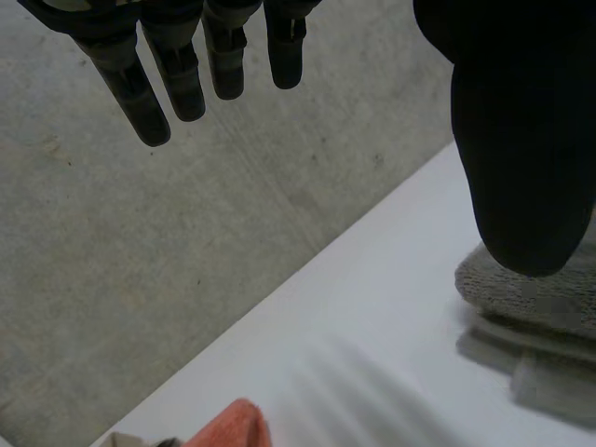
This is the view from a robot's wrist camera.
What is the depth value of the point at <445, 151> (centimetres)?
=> approximately 76.4 cm
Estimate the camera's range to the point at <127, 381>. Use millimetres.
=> approximately 604 mm
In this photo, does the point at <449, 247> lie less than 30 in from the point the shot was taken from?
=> yes
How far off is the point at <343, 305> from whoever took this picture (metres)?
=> approximately 0.459 m
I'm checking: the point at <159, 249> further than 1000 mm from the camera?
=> no
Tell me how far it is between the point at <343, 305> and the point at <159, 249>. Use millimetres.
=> approximately 333 mm
